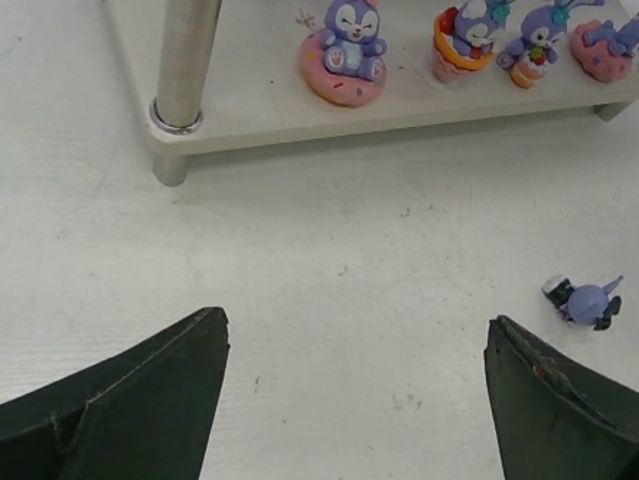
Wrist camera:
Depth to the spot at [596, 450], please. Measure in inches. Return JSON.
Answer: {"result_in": 2.9}
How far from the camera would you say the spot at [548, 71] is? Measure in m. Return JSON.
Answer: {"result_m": 0.483}
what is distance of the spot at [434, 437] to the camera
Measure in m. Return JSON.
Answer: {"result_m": 0.382}
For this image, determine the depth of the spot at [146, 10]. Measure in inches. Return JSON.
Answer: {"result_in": 14.8}
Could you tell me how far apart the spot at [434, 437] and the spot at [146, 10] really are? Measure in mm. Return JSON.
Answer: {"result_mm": 340}
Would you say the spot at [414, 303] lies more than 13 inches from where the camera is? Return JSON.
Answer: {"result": true}
